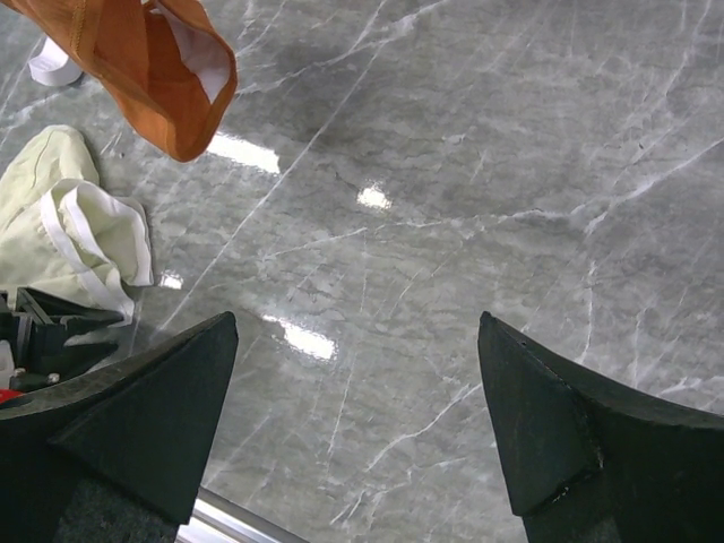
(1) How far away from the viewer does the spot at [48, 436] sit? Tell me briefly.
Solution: The spot at [48, 436] is at a depth of 2.5 in.
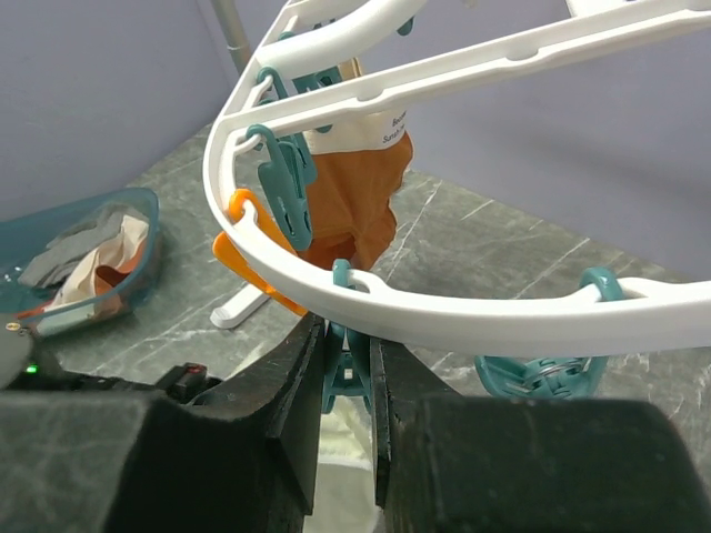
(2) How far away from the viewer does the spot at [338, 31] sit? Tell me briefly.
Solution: The spot at [338, 31] is at a depth of 9.3 in.
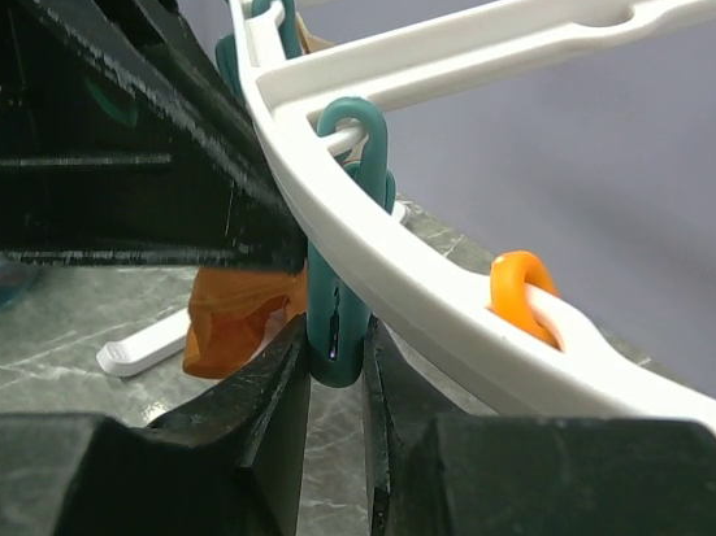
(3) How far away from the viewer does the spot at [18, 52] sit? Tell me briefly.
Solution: The spot at [18, 52] is at a depth of 4.6 in.
